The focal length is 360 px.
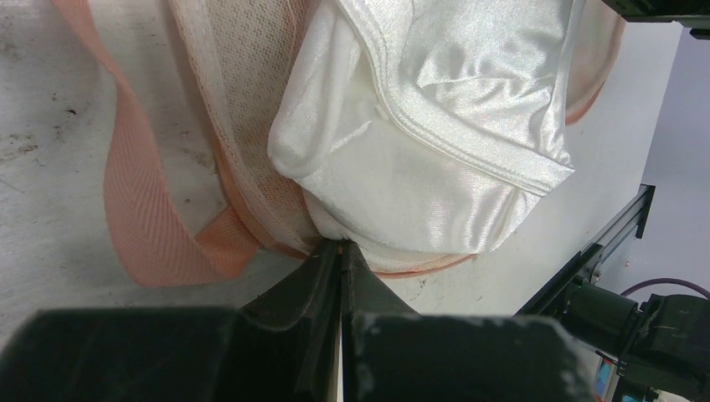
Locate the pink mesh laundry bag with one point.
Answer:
[243,100]

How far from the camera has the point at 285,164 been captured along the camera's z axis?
0.393 ft

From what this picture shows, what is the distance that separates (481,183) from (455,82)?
47mm

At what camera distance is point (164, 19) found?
3.74 inches

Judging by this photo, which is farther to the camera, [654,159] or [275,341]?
[654,159]

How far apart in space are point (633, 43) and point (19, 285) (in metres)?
0.459

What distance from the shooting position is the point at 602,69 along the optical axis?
0.295 m

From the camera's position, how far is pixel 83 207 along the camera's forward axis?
0.095 metres

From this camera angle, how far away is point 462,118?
15.7cm

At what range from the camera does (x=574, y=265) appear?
0.409 metres

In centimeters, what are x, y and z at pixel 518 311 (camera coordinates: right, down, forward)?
(15.3, 9.8, 33.3)

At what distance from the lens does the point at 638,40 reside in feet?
1.125

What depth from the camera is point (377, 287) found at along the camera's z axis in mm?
92

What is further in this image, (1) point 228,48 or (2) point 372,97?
(2) point 372,97

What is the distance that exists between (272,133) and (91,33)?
0.052 meters

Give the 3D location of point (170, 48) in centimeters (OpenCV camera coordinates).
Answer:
(-5.0, -4.3, 9.7)

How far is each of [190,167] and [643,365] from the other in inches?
15.82

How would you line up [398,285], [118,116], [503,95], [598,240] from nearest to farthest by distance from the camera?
[118,116] < [503,95] < [398,285] < [598,240]
